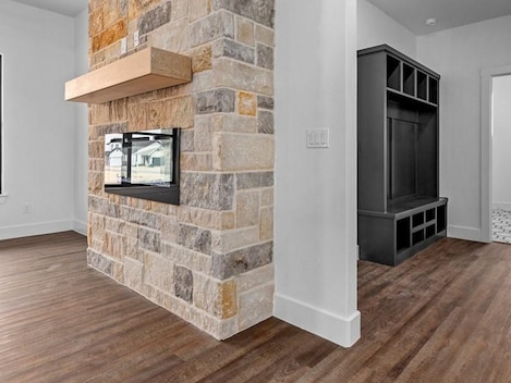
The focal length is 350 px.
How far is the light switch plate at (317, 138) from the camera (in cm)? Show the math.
Opposite edges: (306, 138), (329, 138)
Actual span ≈ 13.0 cm
Apparent span = 329 - 306 = 23 px
Distance = focal length * actual span / apparent span = 350 * 13.0 / 23 = 197.8 cm
